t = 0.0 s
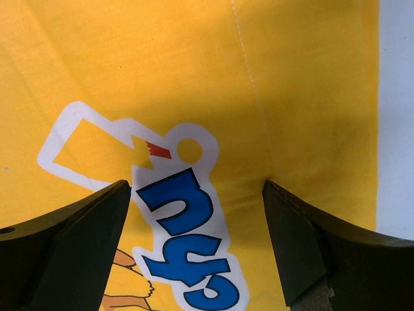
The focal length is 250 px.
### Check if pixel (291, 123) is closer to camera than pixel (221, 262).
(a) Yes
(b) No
a

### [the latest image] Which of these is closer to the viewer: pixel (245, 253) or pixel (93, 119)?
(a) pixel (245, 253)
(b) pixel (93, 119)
b

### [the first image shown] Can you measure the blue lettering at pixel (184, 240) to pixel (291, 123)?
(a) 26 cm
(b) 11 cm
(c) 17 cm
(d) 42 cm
b

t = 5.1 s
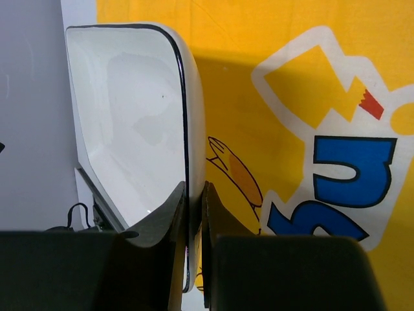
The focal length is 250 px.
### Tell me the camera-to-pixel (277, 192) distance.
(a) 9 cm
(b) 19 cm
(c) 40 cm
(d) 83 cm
b

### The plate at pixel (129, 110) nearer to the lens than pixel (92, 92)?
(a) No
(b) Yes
b

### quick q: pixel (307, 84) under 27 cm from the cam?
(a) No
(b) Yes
b

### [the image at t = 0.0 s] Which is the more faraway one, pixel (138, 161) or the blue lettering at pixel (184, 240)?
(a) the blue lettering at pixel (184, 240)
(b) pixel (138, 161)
a

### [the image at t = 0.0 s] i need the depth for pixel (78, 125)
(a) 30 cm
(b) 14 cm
b

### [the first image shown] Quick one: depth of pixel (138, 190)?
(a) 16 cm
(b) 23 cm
a

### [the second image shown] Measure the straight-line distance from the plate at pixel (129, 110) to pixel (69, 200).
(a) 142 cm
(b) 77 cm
b

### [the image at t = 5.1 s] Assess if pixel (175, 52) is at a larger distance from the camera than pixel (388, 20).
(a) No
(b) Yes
a

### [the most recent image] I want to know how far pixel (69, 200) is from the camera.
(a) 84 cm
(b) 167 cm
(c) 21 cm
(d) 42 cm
a

